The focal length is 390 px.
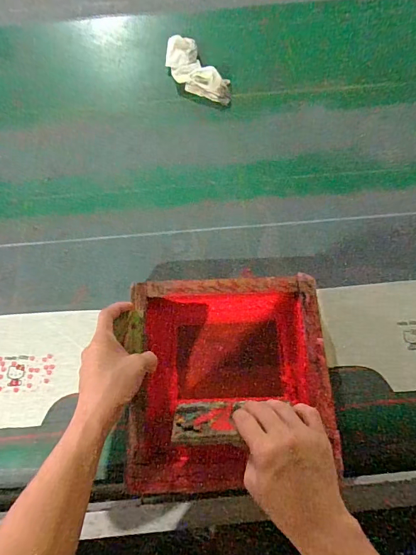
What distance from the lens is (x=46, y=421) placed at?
20.07 inches

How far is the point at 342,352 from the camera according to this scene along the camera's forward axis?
543mm

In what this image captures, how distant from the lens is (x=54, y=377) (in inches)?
20.75

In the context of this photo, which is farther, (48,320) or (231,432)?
(48,320)

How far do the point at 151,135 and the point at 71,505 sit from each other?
0.558 metres

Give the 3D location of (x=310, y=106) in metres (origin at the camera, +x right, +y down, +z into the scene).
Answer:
(0.185, -0.307, 0.693)

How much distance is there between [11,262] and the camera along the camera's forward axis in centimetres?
59.3

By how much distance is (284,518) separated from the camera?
1.151 ft

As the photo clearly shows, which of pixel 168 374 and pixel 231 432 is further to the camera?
pixel 168 374

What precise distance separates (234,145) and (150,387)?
1.376 ft

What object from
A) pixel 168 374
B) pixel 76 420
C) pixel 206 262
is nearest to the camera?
pixel 76 420

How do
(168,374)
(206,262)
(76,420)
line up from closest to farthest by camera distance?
(76,420)
(168,374)
(206,262)

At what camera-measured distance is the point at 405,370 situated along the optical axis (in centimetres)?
52.8

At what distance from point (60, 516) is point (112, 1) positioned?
93.9cm

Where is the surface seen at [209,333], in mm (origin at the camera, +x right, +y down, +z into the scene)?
(2, 80, 548)

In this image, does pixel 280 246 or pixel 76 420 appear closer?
pixel 76 420

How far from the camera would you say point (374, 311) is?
0.563 metres

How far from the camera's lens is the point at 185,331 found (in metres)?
0.543

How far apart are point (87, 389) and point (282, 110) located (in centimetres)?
56.6

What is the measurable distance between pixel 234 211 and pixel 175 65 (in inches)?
12.14

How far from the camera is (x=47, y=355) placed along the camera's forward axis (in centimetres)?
53.7

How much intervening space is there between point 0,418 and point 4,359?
7.7 centimetres

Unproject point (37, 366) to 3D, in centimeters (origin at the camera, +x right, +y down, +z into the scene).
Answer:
(-23.6, 12.3, 53.2)
